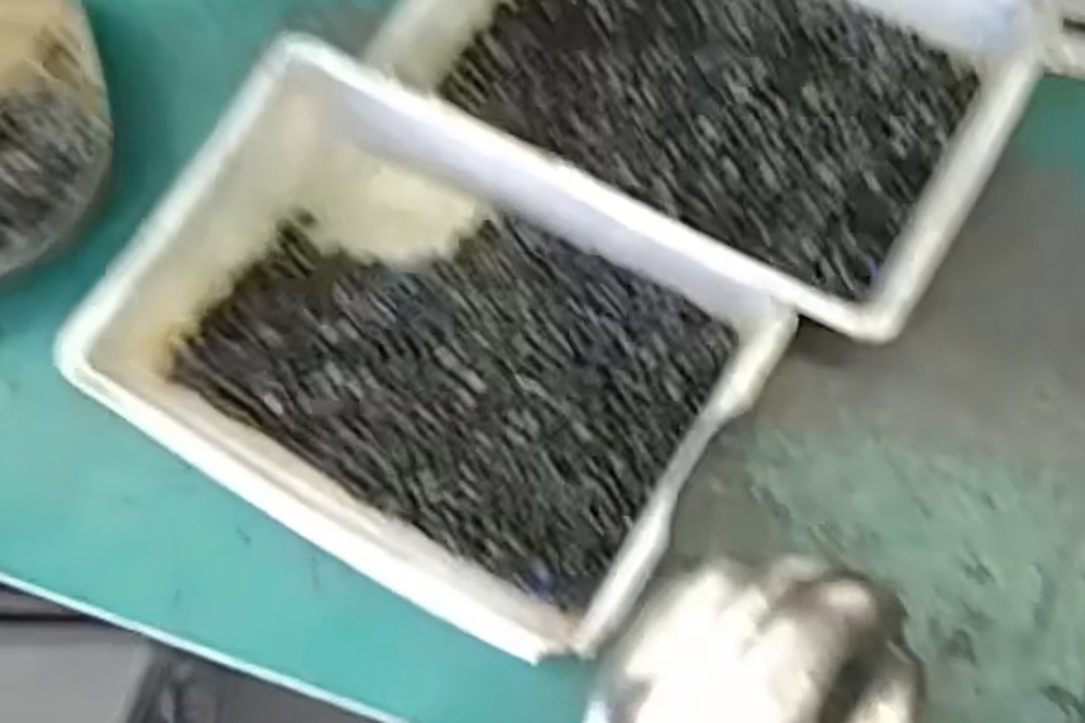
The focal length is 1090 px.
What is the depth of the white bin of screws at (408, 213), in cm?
37.9
